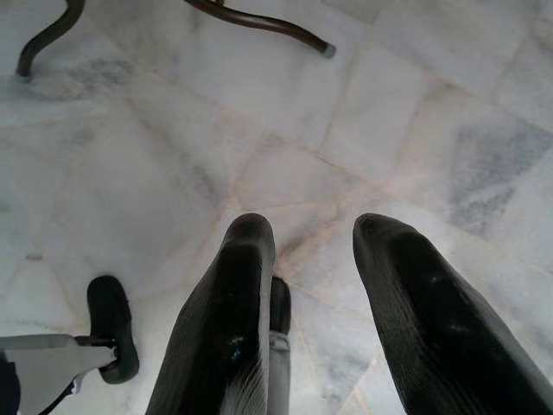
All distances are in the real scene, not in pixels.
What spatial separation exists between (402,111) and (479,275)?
347 mm

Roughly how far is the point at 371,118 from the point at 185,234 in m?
0.434

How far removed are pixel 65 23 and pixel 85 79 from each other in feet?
0.473

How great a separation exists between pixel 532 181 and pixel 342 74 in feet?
1.392

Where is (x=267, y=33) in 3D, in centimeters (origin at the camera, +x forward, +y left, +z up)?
(72.1, 2.2, 35.6)

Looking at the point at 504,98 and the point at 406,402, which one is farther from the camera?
the point at 504,98

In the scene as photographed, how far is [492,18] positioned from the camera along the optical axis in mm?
748

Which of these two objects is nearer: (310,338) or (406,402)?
(406,402)

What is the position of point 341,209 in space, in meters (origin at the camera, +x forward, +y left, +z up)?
(0.676, -0.123, -0.008)

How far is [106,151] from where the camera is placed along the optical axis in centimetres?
70.2

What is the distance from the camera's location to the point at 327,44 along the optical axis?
2.235 ft

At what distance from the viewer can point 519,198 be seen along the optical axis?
0.675 m

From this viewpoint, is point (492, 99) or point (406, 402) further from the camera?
point (492, 99)

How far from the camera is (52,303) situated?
26.68 inches

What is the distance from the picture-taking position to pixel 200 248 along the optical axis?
0.677 metres

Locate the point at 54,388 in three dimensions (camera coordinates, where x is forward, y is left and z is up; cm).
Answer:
(42.0, 26.9, -22.0)

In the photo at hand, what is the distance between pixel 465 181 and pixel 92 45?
2.670ft

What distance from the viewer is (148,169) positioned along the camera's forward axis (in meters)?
0.695

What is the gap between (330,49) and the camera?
0.705m

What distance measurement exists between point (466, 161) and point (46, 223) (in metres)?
0.838

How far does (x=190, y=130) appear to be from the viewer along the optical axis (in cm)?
70.1
